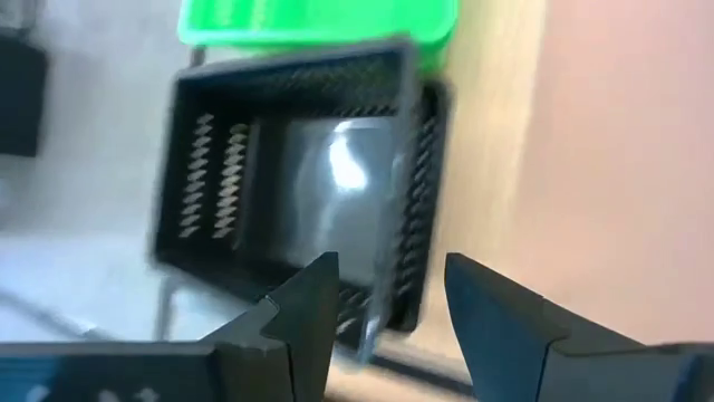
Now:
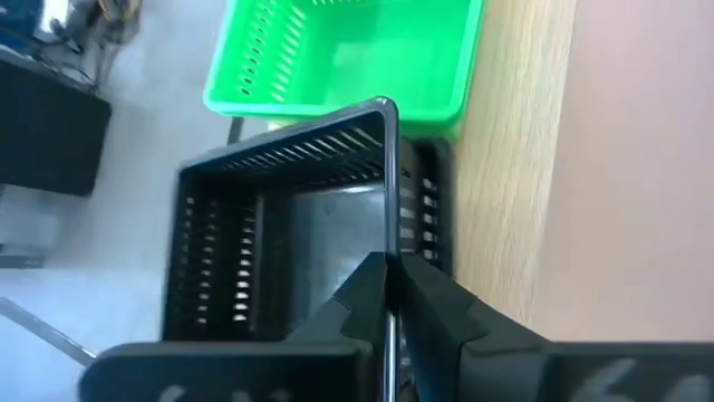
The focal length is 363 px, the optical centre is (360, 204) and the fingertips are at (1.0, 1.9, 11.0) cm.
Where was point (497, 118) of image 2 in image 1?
[481, 41]
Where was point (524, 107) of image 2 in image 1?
[509, 29]
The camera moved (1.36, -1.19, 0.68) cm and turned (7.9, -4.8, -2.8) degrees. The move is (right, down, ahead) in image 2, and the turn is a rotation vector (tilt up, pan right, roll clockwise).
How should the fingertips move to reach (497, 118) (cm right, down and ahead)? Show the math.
In image 1: (481, 41)
Lens distortion: small
Without the rotation = (481, 41) rotated by (-7.9, 4.8, 2.8) degrees = (515, 100)
Shift in x = 515 - 497 = 18 px
Pixels from centre = 515 - 360 = 155 px
Depth = (focal length * move right - pixels from centre * move ahead) / shift = (363 * 1.36 - 155 * 0.68) / 18 = (493.68 - 105.4) / 18 = 388.28 / 18 = 21.6 cm
Right of the camera = (x - centre x) * depth / focal length = (497 - 360) * 21.6 / 363 = 8.2 cm
Down from the camera = (y - centre y) * depth / focal length = (118 - 204) * 21.6 / 363 = -5.1 cm
From the fingertips = (right, down, depth) - fingertips = (8.2, -5.1, 21.6) - (1.0, 1.9, 11.0) = (7.2, -7.0, 10.6) cm
Is that point where the fingertips would close? no
